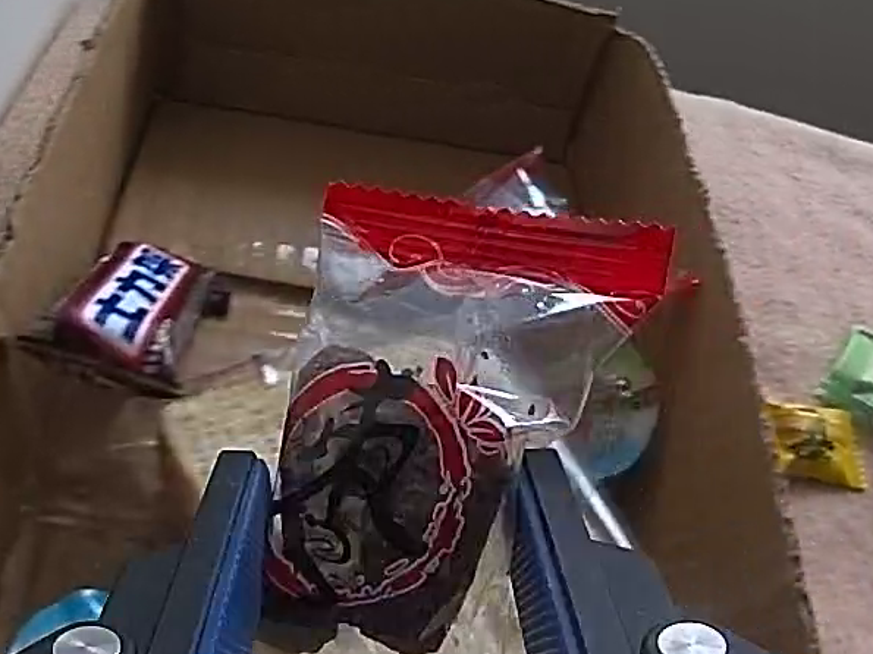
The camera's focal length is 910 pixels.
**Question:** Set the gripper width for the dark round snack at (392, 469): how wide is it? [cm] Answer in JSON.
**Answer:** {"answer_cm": 2.9}

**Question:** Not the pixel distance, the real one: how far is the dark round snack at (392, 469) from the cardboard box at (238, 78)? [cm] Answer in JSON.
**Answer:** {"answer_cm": 21.3}

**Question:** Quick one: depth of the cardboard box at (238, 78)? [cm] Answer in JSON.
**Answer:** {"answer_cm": 30.4}

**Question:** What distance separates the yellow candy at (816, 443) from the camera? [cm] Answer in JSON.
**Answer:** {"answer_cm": 25.2}

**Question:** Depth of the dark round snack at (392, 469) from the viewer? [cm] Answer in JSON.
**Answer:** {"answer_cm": 11.7}

